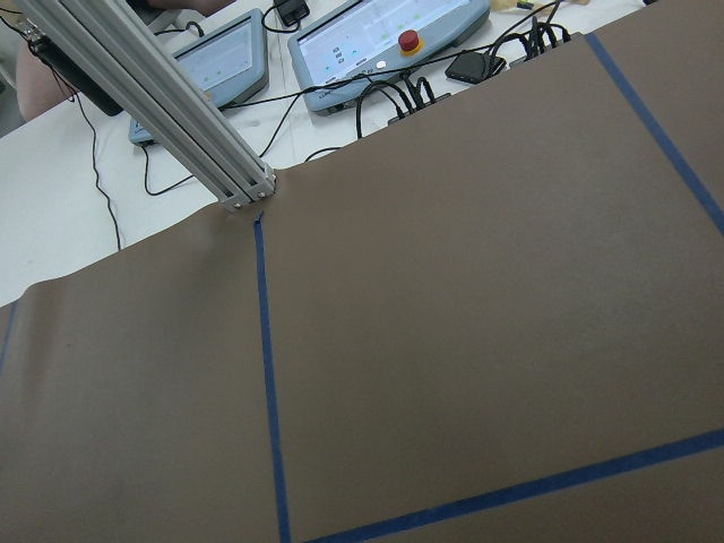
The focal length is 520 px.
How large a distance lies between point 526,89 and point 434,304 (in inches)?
9.83

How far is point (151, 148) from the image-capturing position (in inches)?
38.85

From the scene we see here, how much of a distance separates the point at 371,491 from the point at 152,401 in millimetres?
265

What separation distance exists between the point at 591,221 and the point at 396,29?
1.651 feet

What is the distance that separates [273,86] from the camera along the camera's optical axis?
0.92 meters

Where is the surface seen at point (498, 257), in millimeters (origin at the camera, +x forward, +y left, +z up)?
(456, -118, 11)

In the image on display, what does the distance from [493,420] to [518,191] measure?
0.686ft

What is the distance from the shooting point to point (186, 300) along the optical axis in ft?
1.94

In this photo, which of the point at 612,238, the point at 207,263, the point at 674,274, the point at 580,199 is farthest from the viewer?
the point at 207,263

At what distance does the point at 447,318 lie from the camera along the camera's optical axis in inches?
17.65

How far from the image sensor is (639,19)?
0.52 metres

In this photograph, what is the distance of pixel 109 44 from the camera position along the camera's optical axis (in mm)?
439

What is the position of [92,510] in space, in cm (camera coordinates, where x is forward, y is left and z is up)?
(50.4, 26.2, -23.3)

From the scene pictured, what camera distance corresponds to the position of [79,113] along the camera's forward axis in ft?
3.88

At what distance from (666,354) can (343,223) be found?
0.32 m

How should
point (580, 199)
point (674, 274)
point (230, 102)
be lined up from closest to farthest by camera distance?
point (674, 274) → point (580, 199) → point (230, 102)

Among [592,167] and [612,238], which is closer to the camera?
[612,238]

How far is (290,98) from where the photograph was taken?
87.6 centimetres

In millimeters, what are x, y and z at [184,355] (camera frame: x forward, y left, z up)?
(552, 188, -91)

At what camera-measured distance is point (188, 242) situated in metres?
0.64

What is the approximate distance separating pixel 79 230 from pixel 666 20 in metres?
0.94

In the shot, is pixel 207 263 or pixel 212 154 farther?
pixel 207 263

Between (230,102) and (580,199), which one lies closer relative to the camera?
(580,199)
